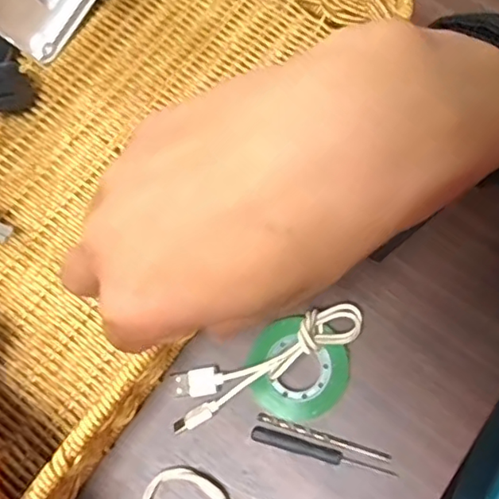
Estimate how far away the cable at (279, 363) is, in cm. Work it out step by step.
Edges: (173, 424), (362, 319)
True size parallel to the image plane ≈ 11.4 cm
Size in pixels = √((362 - 173)² + (424 - 319)²) = 216 px
Focal length ≈ 560 px
Depth = focal length · true size / size in pixels = 560 · 11.4 / 216 = 29.6 cm
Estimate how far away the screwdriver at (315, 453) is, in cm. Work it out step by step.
Edges: (251, 429), (396, 475)
True size parallel to the image plane ≈ 8.0 cm
Size in pixels = √((396 - 251)² + (475 - 429)²) = 152 px
Depth = focal length · true size / size in pixels = 560 · 8.0 / 152 = 29.5 cm
